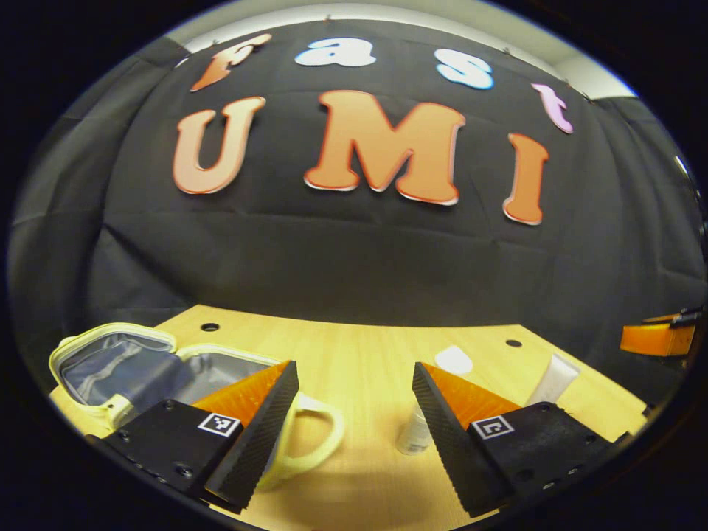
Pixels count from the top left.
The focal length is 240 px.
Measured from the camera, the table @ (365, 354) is 54.0 cm away.
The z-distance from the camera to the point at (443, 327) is 70.5 cm.
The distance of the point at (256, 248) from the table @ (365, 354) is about 42.4 cm.
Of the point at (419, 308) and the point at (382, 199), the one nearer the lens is the point at (382, 199).
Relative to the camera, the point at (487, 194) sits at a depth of 56.0 cm.
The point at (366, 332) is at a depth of 65.5 cm.
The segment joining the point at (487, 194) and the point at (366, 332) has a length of 57.0 cm.
